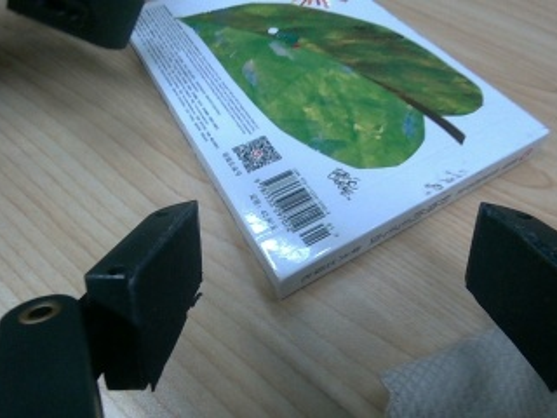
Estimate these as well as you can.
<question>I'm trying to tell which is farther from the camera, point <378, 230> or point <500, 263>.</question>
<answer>Point <378, 230></answer>
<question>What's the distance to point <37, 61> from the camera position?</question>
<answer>201 millimetres</answer>
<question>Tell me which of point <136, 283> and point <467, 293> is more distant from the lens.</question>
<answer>Point <467, 293></answer>
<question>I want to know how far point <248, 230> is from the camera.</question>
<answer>126 millimetres</answer>
